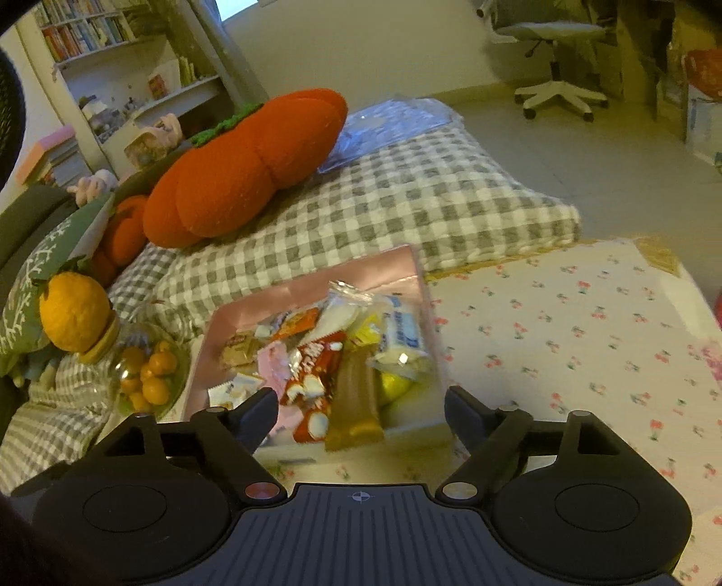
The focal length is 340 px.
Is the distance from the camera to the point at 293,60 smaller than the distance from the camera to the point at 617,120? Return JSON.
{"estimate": false}
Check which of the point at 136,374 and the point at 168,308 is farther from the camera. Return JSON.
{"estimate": "point at 168,308"}
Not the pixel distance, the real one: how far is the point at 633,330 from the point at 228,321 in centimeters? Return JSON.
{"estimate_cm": 45.7}
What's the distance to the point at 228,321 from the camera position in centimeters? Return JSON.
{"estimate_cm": 41.4}
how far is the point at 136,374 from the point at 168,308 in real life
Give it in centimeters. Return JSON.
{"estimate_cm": 11.2}
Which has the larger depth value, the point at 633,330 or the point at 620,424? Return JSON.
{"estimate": "point at 633,330"}
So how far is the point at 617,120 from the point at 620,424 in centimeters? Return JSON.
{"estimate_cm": 182.3}
